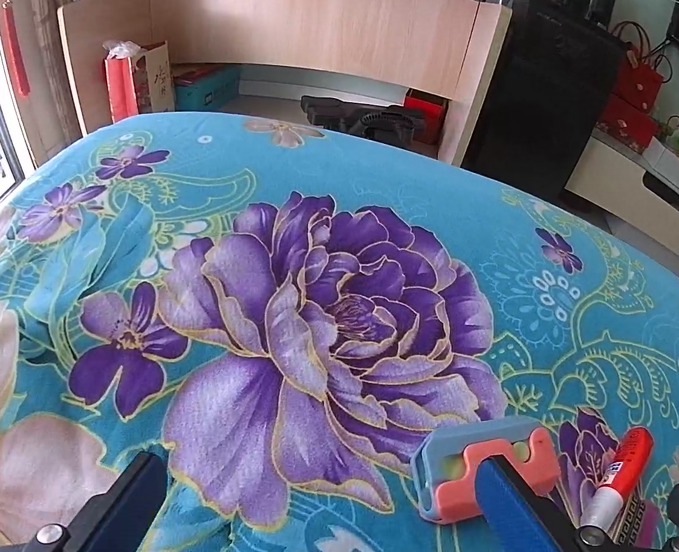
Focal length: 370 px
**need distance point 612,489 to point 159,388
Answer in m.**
0.237 meters

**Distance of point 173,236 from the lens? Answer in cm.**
22.0 centimeters

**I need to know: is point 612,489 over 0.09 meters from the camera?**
yes

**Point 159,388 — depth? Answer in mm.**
153 millimeters

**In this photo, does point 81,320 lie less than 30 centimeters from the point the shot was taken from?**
yes

